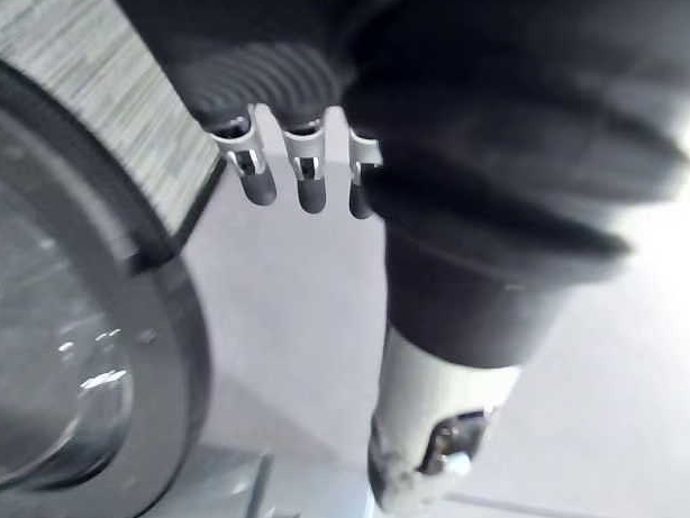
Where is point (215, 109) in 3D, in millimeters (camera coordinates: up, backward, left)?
(52, -122, 45)

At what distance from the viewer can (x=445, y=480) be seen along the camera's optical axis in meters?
0.115

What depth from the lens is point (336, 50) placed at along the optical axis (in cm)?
6.2

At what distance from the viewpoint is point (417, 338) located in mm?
66

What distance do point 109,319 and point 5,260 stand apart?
0.052 meters

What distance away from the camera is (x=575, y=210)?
4.9cm

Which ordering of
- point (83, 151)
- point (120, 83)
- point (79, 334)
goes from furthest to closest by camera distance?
point (120, 83) → point (79, 334) → point (83, 151)

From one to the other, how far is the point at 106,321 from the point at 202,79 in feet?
0.486

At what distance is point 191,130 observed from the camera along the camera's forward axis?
1.203 metres

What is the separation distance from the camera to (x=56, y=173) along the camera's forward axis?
14.1 centimetres

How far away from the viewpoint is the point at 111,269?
0.523 ft

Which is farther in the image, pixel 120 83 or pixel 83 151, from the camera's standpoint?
pixel 120 83

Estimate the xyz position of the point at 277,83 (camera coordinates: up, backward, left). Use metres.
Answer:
(0.040, -0.079, 0.015)

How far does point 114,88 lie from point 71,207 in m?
0.938

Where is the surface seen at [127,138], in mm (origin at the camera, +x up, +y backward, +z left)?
(316, -929, 572)

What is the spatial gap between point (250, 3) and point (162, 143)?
45.31 inches

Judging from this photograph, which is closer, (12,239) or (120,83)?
(12,239)

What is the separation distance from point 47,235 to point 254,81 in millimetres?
139

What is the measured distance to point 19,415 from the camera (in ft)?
0.667

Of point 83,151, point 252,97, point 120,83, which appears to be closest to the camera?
point 252,97

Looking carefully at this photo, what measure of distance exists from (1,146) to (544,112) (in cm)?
18.3

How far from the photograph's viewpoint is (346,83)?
62 mm

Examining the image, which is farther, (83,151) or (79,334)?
(79,334)
